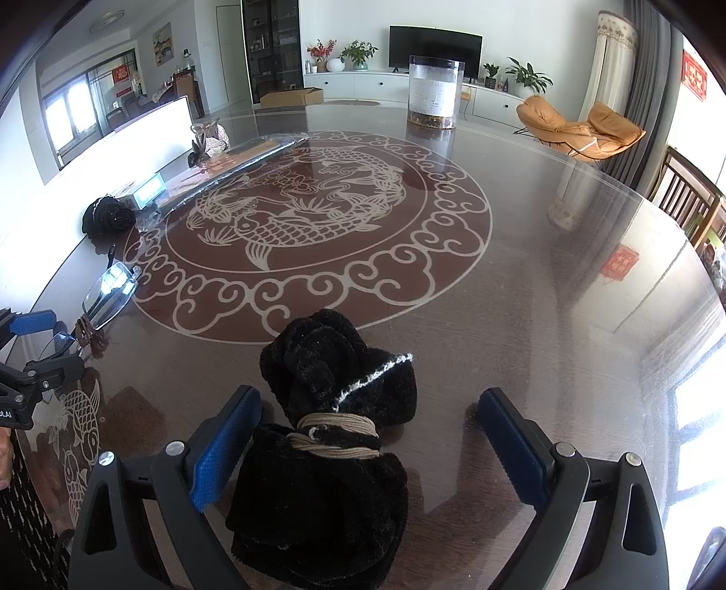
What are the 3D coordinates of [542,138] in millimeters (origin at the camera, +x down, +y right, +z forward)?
(-1151, 1163, 1320)

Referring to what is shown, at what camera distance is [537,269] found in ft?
0.59

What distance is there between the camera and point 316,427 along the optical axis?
8.5cm

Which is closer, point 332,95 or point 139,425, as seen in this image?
point 139,425

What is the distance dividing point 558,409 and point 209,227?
29.1cm

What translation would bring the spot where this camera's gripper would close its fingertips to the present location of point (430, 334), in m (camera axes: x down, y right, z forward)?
(-0.024, 0.033, 0.019)

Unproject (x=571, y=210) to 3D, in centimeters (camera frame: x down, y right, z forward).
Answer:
(-11.5, 23.3, 24.1)

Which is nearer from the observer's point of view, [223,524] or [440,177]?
[223,524]

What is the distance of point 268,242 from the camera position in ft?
0.64

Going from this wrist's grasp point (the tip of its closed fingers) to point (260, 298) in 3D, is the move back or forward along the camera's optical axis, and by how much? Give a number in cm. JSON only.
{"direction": "forward", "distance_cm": 3.4}

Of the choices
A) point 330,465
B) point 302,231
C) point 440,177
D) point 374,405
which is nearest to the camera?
point 330,465

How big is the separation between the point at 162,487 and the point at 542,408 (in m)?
0.16

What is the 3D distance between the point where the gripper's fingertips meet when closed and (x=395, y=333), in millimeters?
35

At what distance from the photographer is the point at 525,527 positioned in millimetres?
84

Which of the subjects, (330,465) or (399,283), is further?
(399,283)

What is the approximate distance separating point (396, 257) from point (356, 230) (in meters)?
0.04

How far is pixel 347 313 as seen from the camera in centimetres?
15.7

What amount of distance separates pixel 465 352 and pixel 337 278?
88 mm

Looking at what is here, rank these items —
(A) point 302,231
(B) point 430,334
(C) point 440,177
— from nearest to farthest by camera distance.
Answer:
(B) point 430,334
(A) point 302,231
(C) point 440,177

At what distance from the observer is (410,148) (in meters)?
0.31

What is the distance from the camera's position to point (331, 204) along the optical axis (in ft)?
0.73

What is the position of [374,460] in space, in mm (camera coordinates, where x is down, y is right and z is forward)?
(49, 2, 83)

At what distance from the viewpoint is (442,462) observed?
0.11m

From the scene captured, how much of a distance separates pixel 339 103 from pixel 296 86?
76.9cm

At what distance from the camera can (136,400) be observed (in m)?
0.12

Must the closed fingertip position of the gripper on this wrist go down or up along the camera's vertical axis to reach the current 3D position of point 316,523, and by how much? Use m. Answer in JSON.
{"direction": "down", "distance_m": 0.025}

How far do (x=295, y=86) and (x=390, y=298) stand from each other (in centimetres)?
365.7
